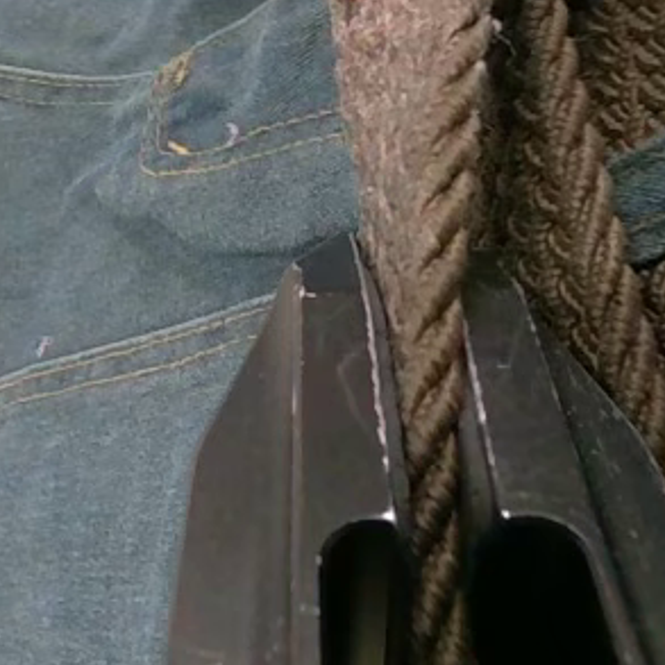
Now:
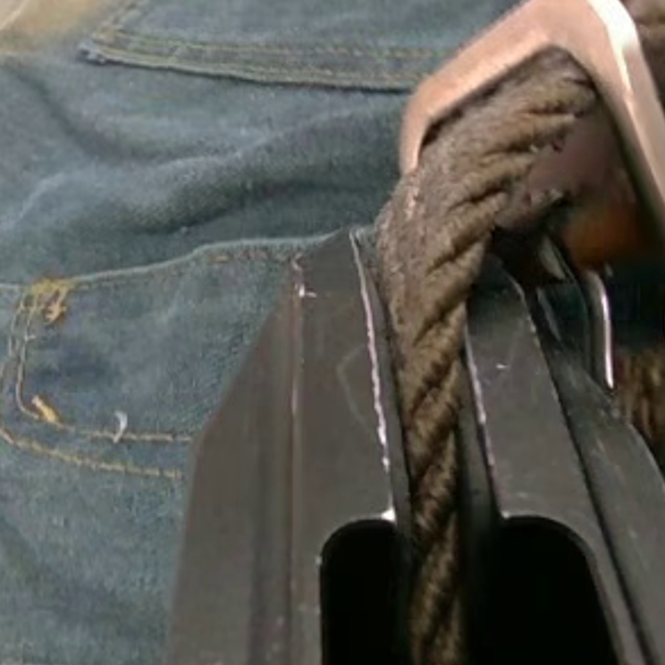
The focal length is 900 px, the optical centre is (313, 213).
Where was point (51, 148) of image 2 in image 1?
out of view
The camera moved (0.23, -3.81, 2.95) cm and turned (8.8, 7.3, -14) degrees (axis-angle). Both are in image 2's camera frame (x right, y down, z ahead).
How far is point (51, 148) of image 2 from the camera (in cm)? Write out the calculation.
Match in image 1: out of view, so can't triangulate
Depth by eye ≈ 24.0 cm
